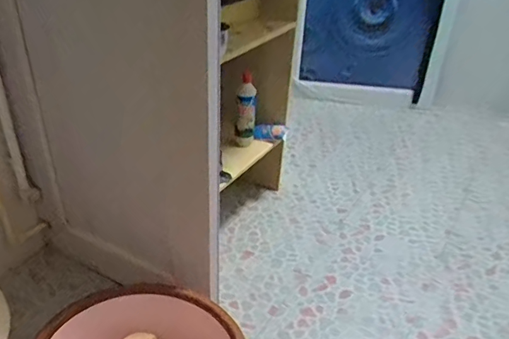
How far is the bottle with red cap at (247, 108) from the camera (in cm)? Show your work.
Endpoints: (248, 71), (243, 146)
Real span ≈ 22.4 cm
Span in the image = sqrt((248 - 243)^2 + (146 - 71)^2) = 75 px
Focal length ≈ 470 px
Depth = focal length * real span / span in the image = 470 * 22.4 / 75 = 140.4 cm
